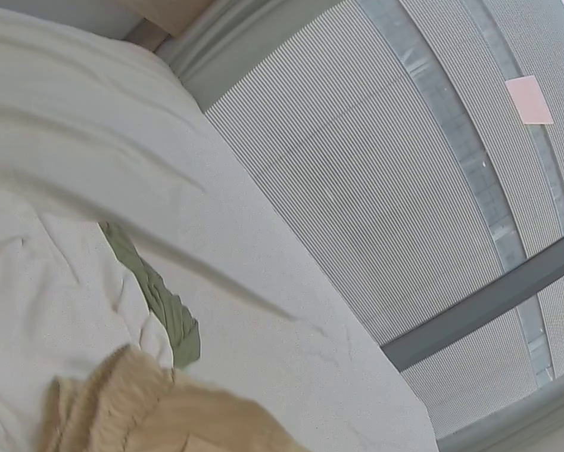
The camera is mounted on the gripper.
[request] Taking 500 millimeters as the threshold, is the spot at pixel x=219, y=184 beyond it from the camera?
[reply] Yes.
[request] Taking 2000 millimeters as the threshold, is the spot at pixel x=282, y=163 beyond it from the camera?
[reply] No.
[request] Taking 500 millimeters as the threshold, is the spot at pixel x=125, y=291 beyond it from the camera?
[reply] No.
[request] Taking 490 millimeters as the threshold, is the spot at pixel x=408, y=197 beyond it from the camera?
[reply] Yes.
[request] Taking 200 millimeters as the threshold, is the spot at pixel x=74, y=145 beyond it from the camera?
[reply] Yes.
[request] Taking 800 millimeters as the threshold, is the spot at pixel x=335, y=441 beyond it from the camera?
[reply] No.
